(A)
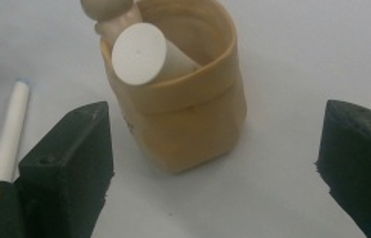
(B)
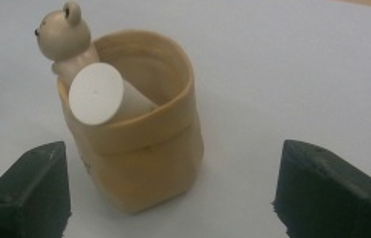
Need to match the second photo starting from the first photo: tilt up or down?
up

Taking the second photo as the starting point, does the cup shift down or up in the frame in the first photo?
up

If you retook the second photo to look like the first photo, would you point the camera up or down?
down

